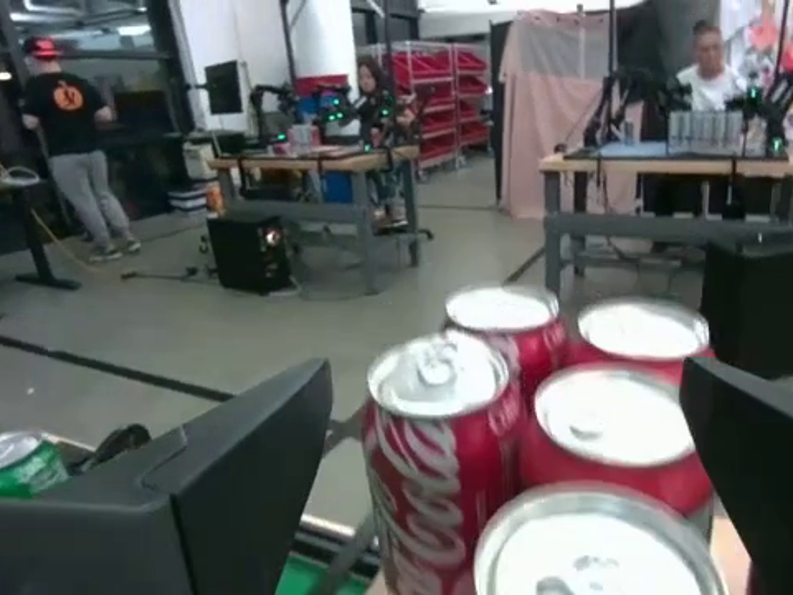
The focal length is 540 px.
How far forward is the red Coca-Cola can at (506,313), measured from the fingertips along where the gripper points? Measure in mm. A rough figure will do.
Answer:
around 137 millimetres
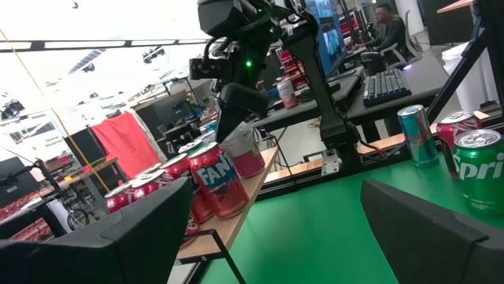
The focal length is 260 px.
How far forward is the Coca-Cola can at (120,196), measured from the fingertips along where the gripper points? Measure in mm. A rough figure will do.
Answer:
around 253 millimetres
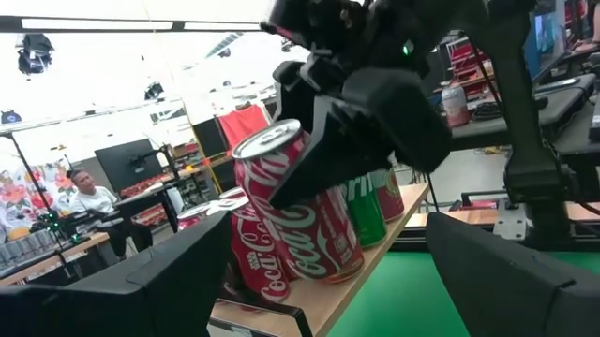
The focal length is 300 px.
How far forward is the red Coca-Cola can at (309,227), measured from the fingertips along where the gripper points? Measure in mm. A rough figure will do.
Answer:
around 97 millimetres
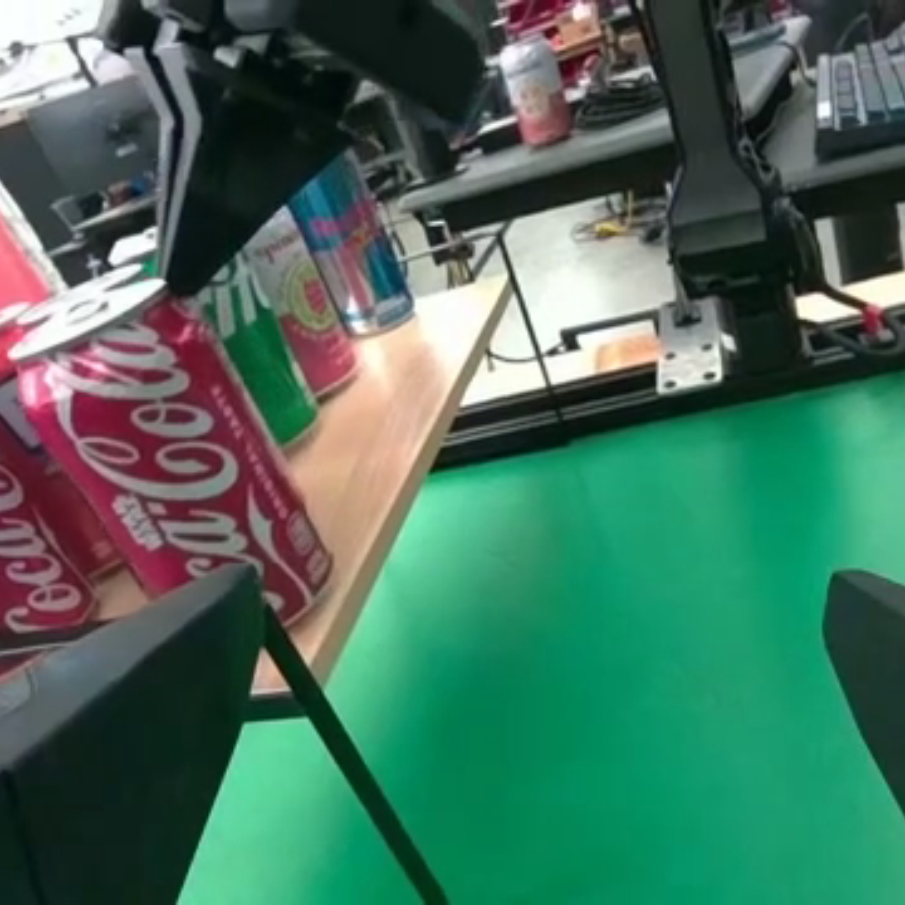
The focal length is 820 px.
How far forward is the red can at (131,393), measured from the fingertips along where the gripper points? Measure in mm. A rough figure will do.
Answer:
around 137 millimetres
